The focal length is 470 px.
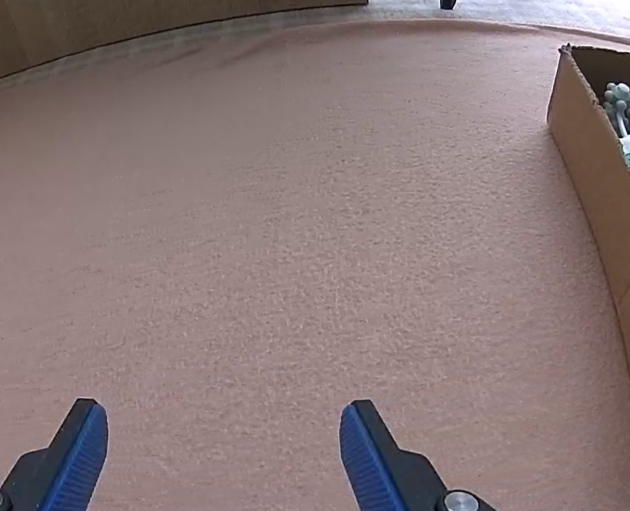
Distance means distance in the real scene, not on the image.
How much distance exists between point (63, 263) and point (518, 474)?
277mm

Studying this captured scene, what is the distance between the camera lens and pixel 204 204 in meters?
0.282

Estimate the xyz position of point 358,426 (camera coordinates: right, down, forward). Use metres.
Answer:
(0.011, 0.037, 0.101)

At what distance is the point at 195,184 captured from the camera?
0.292 m

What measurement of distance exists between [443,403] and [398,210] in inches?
4.41

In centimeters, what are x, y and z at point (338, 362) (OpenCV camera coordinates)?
(1.2, 4.9, 21.6)

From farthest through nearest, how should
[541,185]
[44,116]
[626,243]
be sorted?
[44,116] > [541,185] > [626,243]

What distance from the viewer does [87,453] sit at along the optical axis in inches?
3.33

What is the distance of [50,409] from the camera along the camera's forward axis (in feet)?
0.684

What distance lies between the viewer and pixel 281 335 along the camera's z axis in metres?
0.227

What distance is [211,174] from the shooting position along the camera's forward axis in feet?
0.975

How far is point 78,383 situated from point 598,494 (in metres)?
0.262

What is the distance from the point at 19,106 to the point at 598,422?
0.529 m

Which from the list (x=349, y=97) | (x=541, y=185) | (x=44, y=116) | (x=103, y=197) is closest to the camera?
(x=541, y=185)

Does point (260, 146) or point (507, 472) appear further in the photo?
point (260, 146)

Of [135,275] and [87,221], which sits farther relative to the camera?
[87,221]

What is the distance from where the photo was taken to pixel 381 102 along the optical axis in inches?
12.77

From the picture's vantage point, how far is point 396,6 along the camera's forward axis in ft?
1.385

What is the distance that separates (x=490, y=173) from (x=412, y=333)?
0.122 m

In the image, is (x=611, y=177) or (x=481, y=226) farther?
(x=481, y=226)

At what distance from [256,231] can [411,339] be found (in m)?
0.105

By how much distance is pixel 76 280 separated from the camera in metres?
0.256

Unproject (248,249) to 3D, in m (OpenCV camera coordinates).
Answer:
(-0.037, -0.003, 0.258)
